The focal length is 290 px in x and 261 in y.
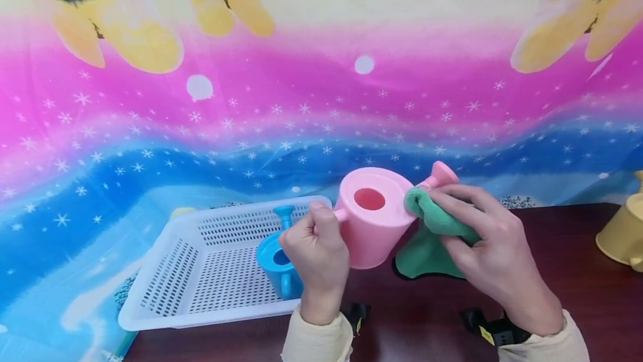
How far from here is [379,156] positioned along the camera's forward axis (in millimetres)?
549

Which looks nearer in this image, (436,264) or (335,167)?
(436,264)

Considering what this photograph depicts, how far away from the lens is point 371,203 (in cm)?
30.9

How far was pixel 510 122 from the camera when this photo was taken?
439mm

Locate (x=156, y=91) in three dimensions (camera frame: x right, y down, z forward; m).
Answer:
(-0.231, -0.140, 0.435)

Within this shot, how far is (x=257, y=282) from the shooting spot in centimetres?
57.1

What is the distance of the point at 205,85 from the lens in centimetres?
46.1

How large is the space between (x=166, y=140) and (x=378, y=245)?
42.1 centimetres

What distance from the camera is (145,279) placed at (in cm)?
50.4

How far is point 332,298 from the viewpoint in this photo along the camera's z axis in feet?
0.977

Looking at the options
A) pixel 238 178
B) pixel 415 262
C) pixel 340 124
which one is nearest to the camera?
pixel 415 262

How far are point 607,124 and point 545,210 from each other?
261 millimetres

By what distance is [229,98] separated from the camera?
1.596ft

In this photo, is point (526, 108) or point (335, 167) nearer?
point (526, 108)

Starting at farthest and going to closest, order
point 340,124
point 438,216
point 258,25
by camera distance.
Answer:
point 340,124 → point 258,25 → point 438,216

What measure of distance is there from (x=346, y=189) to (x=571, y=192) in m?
0.565

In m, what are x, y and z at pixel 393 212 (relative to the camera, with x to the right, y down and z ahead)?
(0.077, 0.037, 0.304)

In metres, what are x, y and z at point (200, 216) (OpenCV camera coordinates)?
(-0.258, 0.085, 0.640)

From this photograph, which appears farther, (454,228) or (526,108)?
(526,108)

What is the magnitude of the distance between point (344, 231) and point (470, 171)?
36.4cm

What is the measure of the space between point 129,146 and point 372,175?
0.455 meters

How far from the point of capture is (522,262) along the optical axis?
25.2cm

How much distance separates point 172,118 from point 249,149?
126 mm
